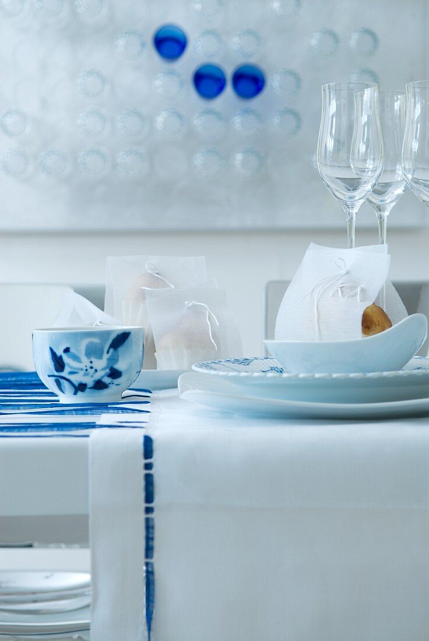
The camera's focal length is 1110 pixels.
nearer the camera? the shallow white bowl seen at <353, 351> or the surface at <309, 291> Pretty sure it's the shallow white bowl seen at <353, 351>.
Find the distance between the blue and white floral bowl seen at <88, 360> and the camera. [millimeters] The blue and white floral bowl seen at <88, 360> sits about 961 mm away.
What's the camera-distance offset of the surface at <74, 347> beyond the surface at <415, 409> in millimeters? Around 126 mm deeper.
Work out how far the surface at <409, 333> is from the camera's viewpoint. [millimeters] Roughly 887 mm from the viewpoint.
How far apart are the shallow white bowl seen at <353, 351> and the blue and white floral bowl seen at <88, 360> in real space, point to point in millimeters? The distance is about 233 mm.
